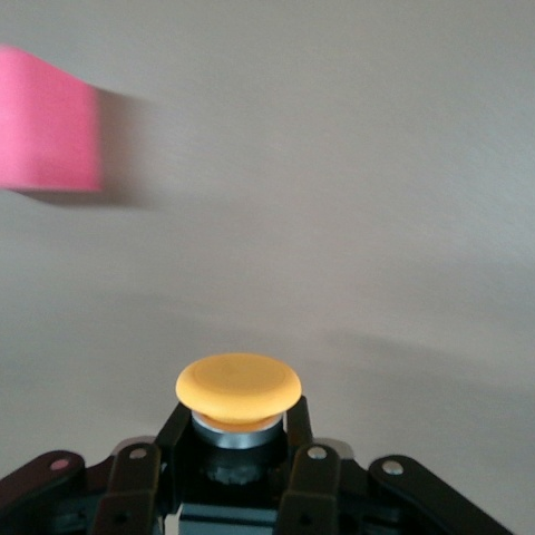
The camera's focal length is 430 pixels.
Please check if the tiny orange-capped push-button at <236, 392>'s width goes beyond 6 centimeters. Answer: no
